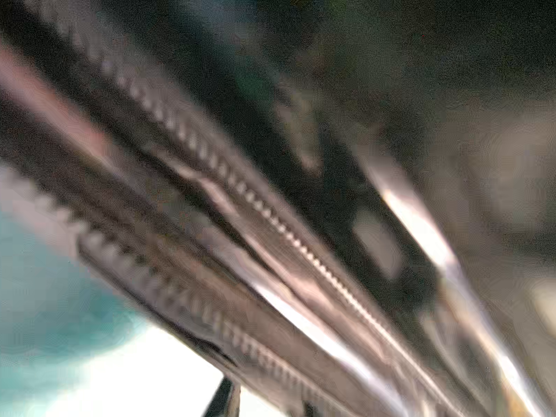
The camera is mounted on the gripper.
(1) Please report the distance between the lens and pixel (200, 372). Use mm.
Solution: 141 mm
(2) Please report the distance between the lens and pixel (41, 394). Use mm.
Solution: 106 mm
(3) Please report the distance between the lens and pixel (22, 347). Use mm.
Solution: 102 mm
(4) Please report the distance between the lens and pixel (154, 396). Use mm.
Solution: 129 mm
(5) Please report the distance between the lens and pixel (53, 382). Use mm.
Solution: 108 mm
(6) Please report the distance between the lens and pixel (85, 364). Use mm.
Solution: 114 mm
